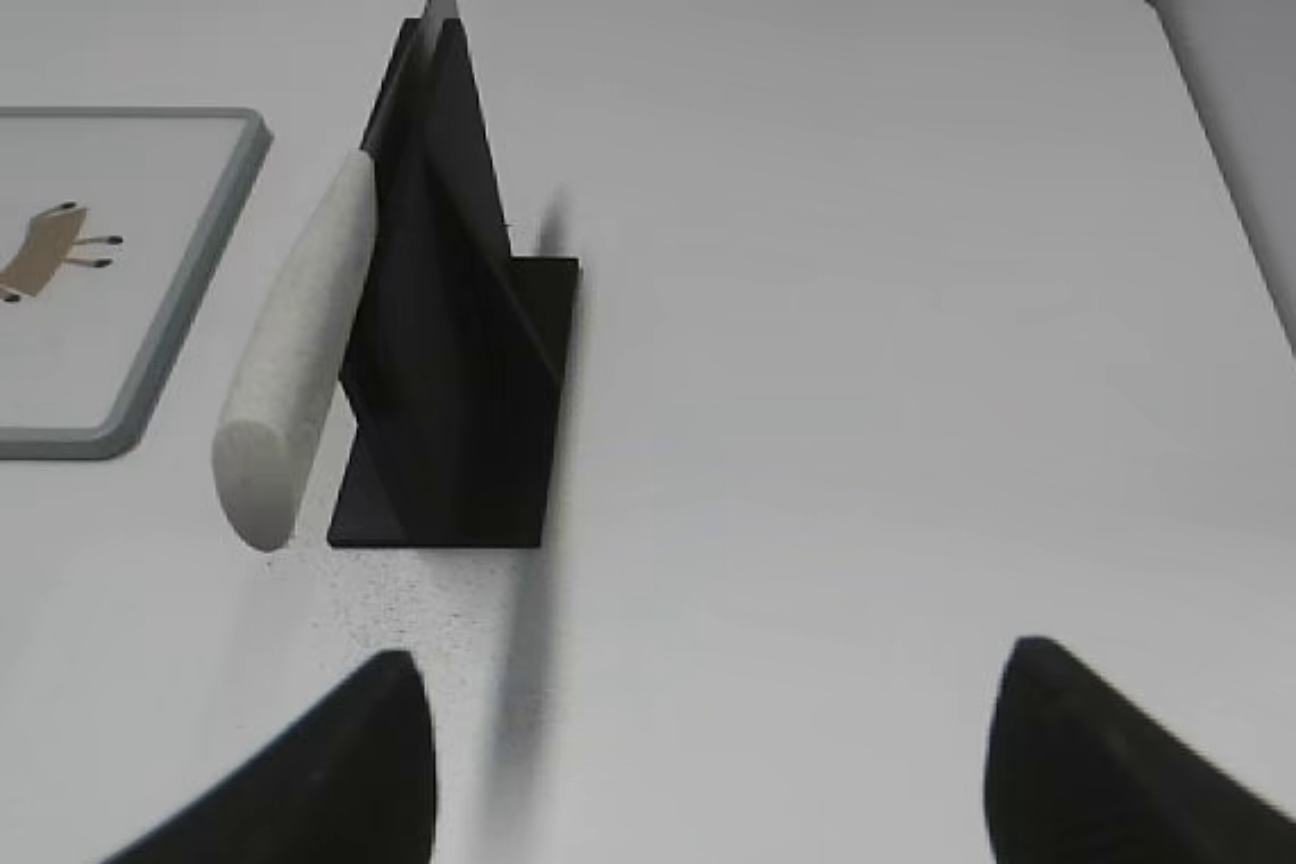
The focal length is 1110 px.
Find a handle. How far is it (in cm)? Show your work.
Pixel: (268, 429)
Opposite edges: (252, 333), (341, 359)
Size in pixels = sqrt((341 - 252)**2 + (359 - 333)**2) = 93 px
Actual size ~ 2.2 cm
Depth = focal length * actual size / size in pixels = 1110 * 2.2 / 93 = 26.3 cm
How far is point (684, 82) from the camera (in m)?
0.591
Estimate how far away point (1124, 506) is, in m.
0.425
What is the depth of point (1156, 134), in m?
0.561
